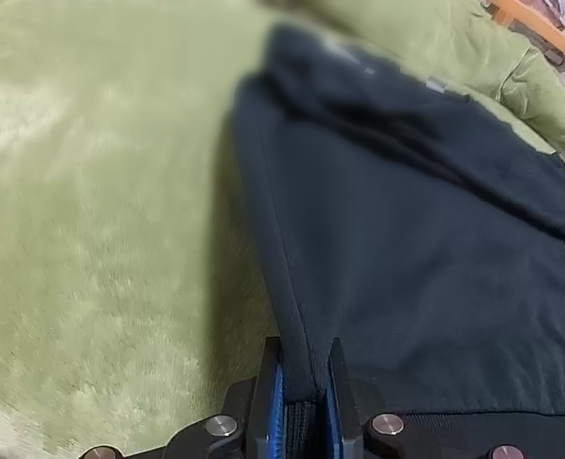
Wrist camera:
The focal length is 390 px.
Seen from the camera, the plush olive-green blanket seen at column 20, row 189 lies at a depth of 20.0 cm.
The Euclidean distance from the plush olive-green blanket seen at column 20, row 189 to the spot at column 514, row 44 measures 93.7 cm.
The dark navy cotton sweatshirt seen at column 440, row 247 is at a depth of 27.5 cm.
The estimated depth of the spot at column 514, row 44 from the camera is 70.5 cm.
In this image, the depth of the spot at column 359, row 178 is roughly 29.8 cm.
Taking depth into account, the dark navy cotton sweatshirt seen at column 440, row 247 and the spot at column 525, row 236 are 14.7 cm apart.
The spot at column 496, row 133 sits 44.9 cm from the camera.
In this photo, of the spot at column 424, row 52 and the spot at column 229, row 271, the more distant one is the spot at column 424, row 52.
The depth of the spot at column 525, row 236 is 34.5 cm.
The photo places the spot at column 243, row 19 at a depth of 55.1 cm.
